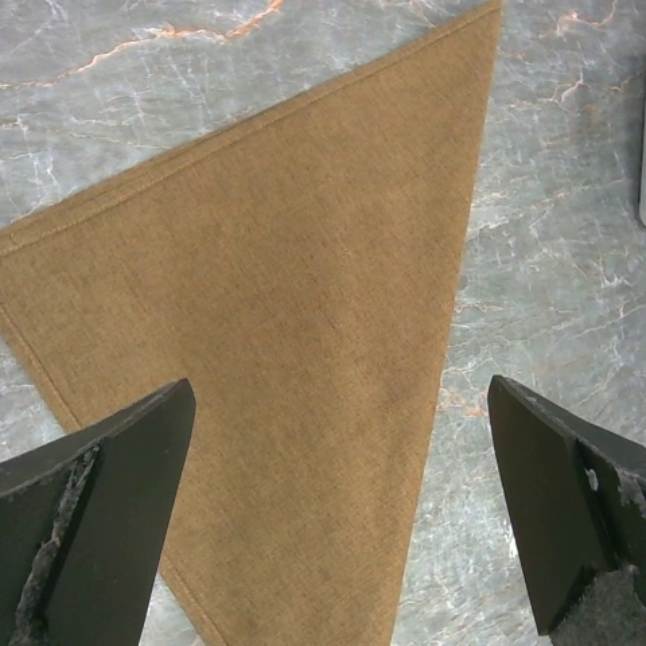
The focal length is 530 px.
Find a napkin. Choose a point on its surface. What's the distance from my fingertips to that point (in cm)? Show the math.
Where the fingertips would meet: pixel (339, 391), depth ≈ 14.9 cm
Napkin: pixel (284, 310), depth ≈ 38.1 cm
Ahead = object depth - fingertip depth = 38.1 - 14.9 = 23.2 cm
Right of the fingertips ≈ -4.2 cm
Down from the fingertips ≈ -2.9 cm
Straight-line distance = √(ahead² + right² + down²) = √(23.2² + (-4.2)² + (-2.9)²) = 23.8 cm
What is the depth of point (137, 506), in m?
0.11
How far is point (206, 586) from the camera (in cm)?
34.7
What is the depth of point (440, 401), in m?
0.41
